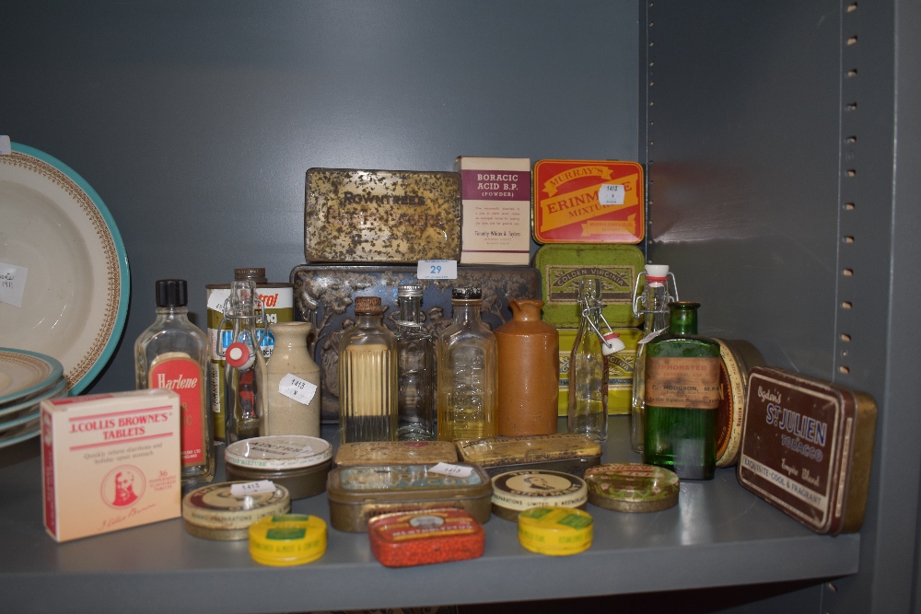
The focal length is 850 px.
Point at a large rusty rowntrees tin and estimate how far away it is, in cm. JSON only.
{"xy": [381, 216], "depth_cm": 86.5}
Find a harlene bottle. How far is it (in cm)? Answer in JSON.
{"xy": [180, 375], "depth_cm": 68.5}
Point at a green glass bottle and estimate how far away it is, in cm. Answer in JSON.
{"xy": [682, 397], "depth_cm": 69.1}
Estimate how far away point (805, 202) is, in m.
0.66
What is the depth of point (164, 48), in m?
0.90
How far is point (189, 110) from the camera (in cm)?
90.5
